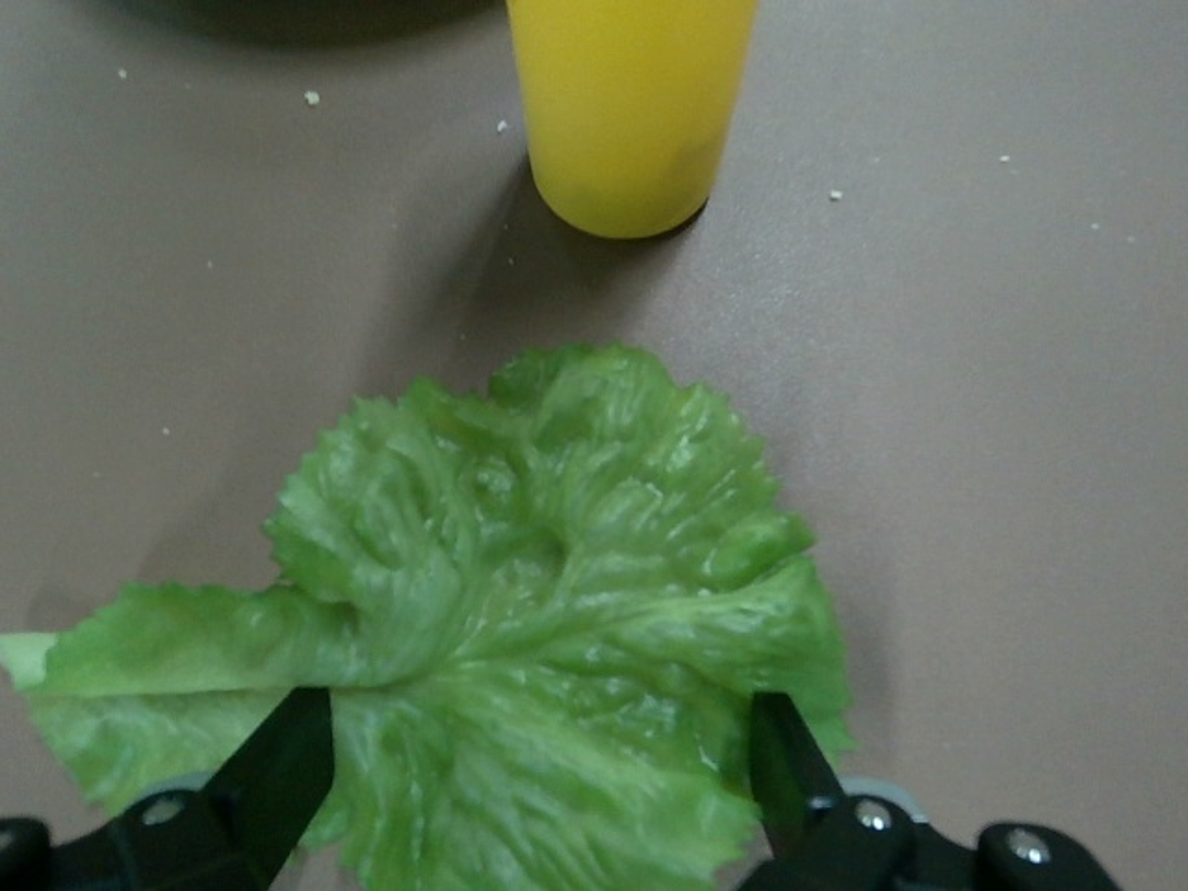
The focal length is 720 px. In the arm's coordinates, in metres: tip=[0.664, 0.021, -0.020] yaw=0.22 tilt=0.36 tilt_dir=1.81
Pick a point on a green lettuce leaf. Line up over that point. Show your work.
Green lettuce leaf: pixel (539, 593)
Where the gripper would land: (551, 709)
Gap right in the picture ≈ -0.001 m
Gap up in the picture ≈ 0.025 m
Picture right, in the arm's axes = (cos(yaw), sin(yaw)) = (cos(0.22), sin(0.22)) = (0.976, 0.218)
Picture up, in the arm's axes = (-sin(yaw), cos(yaw)) = (-0.218, 0.976)
Move = gap right · picture right + gap up · picture up = -0.001 · (0.976, 0.218) + 0.025 · (-0.218, 0.976) = (-0.006, 0.024) m
New position = tip + move = (0.664, 0.021) + (-0.006, 0.024) = (0.658, 0.045) m
Distance to move = √((-0.006)² + 0.024²) = 0.025 m
Lined up before moving (within 0.02 m)? 0.025 ≥ 0.02, so no
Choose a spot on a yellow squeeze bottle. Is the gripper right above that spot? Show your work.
Yellow squeeze bottle: pixel (633, 110)
Where the gripper would land: (551, 709)
Gap right in the picture ≈ 0.018 m
Gap up in the picture ≈ 0.114 m
Picture right, in the arm's axes = (cos(yaw), sin(yaw)) = (cos(0.22), sin(0.22)) = (0.976, 0.218)
Picture up, in the arm's axes = (-sin(yaw), cos(yaw)) = (-0.218, 0.976)
Move = gap right · picture right + gap up · picture up = 0.018 · (0.976, 0.218) + 0.114 · (-0.218, 0.976) = (-0.007, 0.115) m
New position = tip + move = (0.664, 0.021) + (-0.007, 0.115) = (0.657, 0.136) m
Distance to move = √((-0.007)² + 0.115²) = 0.115 m
Lined up (within 0.02 m)? 0.115 ≥ 0.02, so no
